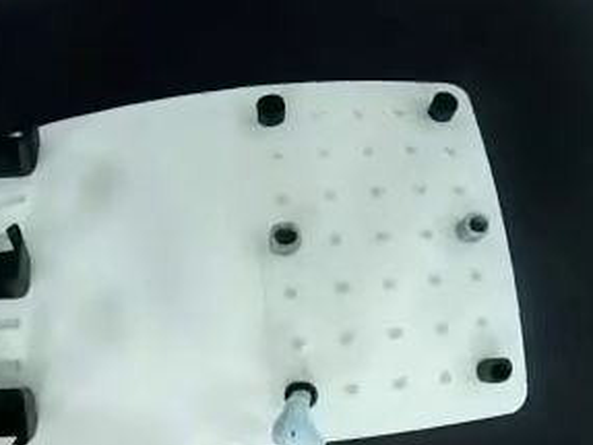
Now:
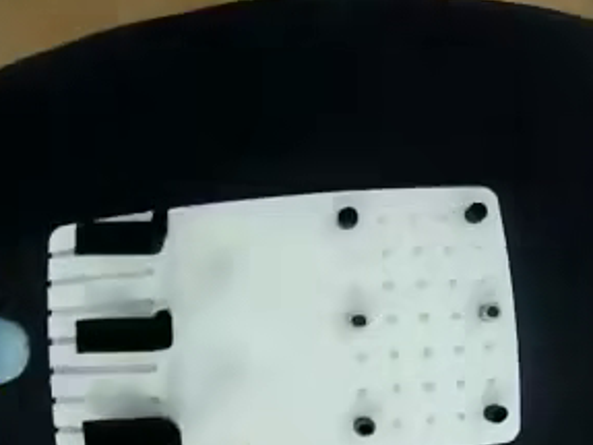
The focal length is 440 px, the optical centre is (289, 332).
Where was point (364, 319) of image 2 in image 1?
[295, 238]
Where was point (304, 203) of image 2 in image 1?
[218, 98]
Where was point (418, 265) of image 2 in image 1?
[370, 169]
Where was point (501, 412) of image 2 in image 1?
[502, 368]
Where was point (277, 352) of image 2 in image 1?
[173, 289]
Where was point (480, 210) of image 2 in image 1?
[448, 102]
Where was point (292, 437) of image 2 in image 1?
[197, 413]
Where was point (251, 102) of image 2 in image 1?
[162, 7]
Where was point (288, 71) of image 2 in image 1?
out of view
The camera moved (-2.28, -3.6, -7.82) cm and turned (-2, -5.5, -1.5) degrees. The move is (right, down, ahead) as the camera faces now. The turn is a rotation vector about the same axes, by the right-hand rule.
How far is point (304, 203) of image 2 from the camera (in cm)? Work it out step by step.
In image 1: (218, 98)
Lens distortion: too large to triangulate
Estimated depth ≈ 25.6 cm
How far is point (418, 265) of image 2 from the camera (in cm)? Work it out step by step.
In image 1: (370, 169)
Lens distortion: too large to triangulate
Estimated depth ≈ 25.0 cm
